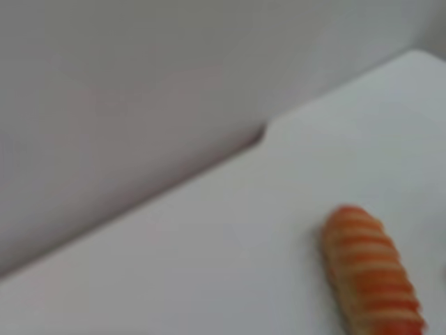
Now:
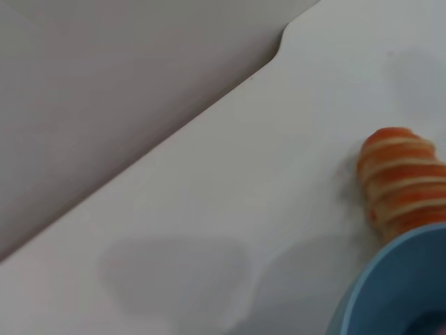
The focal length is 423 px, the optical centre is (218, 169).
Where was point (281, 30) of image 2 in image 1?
[262, 126]
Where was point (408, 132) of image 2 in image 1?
[363, 212]
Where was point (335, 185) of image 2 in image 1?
[303, 250]
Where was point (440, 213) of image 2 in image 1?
[389, 275]
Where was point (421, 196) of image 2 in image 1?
[374, 260]
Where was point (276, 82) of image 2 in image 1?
[256, 163]
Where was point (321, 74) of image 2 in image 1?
[293, 162]
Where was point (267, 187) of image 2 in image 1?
[247, 246]
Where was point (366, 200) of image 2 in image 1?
[329, 265]
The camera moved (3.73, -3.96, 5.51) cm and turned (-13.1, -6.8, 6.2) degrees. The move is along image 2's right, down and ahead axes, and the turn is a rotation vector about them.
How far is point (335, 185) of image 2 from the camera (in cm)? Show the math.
Same point in image 1: (303, 250)
Lens distortion: small
Corrected for the turn = (303, 250) rotated by (13.1, 6.8, -6.2) degrees = (358, 141)
Parallax in y = 141 - 185 = -44 px
Pixels from centre = 141 - 169 = -28 px
Depth = (focal length * move down - pixels from centre * move ahead) / parallax = (423 * (-3.96) - (-28) * 5.51) / (-44) = (-1675.08 - (-154.28)) / (-44) = -1520.8 / (-44) = 34.6 cm
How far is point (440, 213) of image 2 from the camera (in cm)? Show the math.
Same point in image 1: (389, 275)
Lens distortion: small
Corrected for the turn = (389, 275) rotated by (13.1, 6.8, -6.2) degrees = (451, 157)
Parallax in y = 157 - 213 = -56 px
Pixels from centre = 157 - 169 = -12 px
Depth = (focal length * move down - pixels from centre * move ahead) / parallax = (423 * (-3.96) - (-12) * 5.51) / (-56) = (-1675.08 - (-66.12)) / (-56) = -1608.96 / (-56) = 28.7 cm
